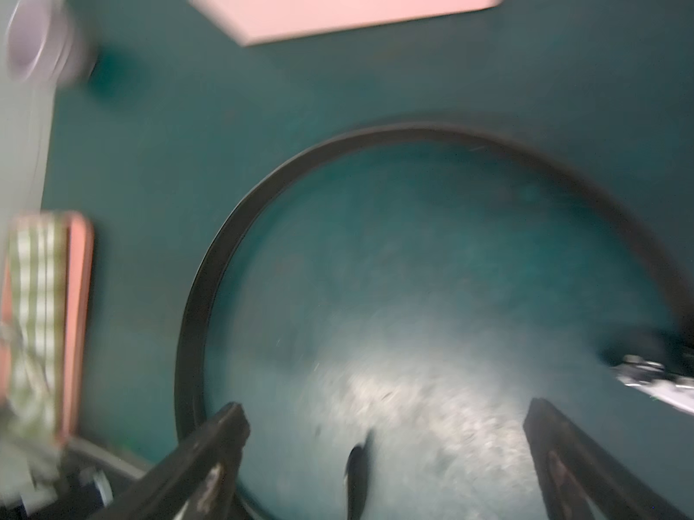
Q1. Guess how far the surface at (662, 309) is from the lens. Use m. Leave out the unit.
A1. 0.180

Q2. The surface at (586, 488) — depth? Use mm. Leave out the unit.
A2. 63

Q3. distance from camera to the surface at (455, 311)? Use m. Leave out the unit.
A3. 0.244

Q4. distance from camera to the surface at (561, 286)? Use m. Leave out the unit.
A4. 0.208

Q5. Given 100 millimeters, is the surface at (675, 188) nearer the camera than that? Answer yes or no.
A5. no

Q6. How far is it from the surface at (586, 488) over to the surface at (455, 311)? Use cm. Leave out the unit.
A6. 18.5

